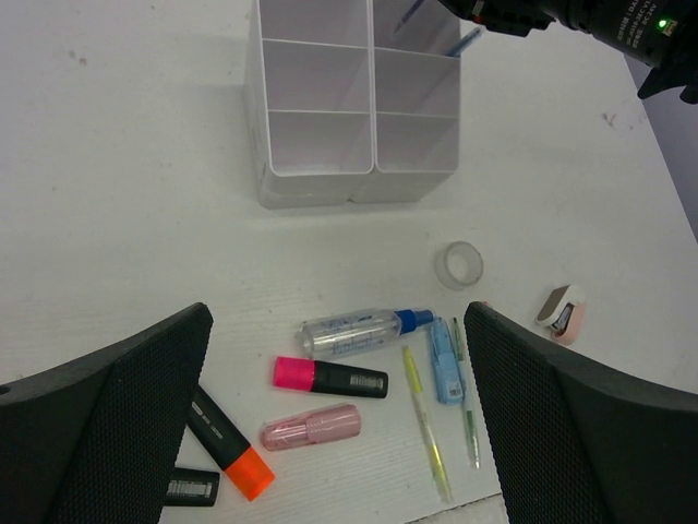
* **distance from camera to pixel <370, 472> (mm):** 374
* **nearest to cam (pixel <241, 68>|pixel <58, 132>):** pixel <58, 132>
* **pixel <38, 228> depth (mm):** 342
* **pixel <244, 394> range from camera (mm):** 359
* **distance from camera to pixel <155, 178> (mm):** 387
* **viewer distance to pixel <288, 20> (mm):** 362
